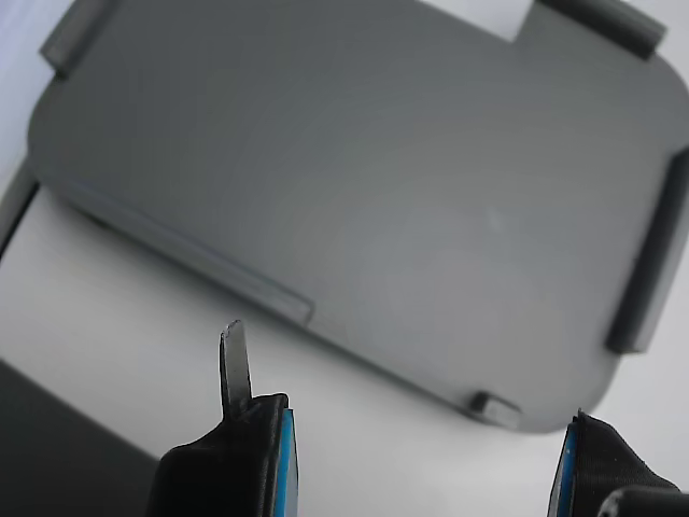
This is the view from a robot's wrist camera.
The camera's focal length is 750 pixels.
<question>Please tell me the depth of point (182,63) as seen from the camera.
[a] 591 mm [b] 270 mm</question>
<answer>b</answer>
<question>Looking at this photo, what's the depth of point (518,263)?
[a] 391 mm [b] 260 mm</question>
<answer>b</answer>
<question>Measure point (518,263) to point (665,437), straight line.
[a] 230 mm [b] 60 mm [c] 31 mm [d] 118 mm</question>
<answer>d</answer>
